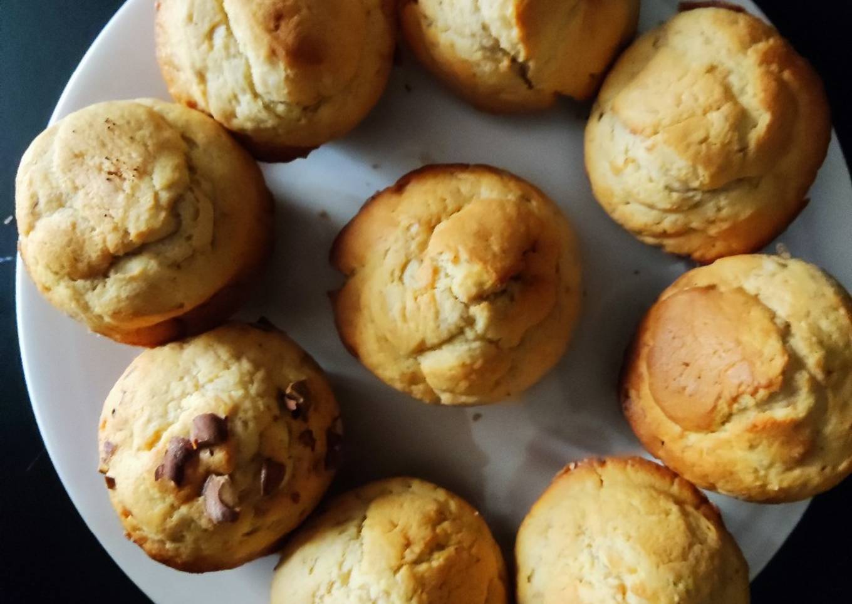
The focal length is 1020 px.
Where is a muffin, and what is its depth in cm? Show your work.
Position in the image: (141, 219)
Edge pixels: (18, 170), (260, 265)
Size in the image = √((260 − 18)² + (265 − 170)²) = 260 px
Physical size ≈ 6.9 cm
Depth = focal length × physical size / size in the image = 1020 × 6.9 / 260 = 27.1 cm
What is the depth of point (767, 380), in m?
0.270
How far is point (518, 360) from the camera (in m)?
0.285
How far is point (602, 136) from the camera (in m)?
0.295
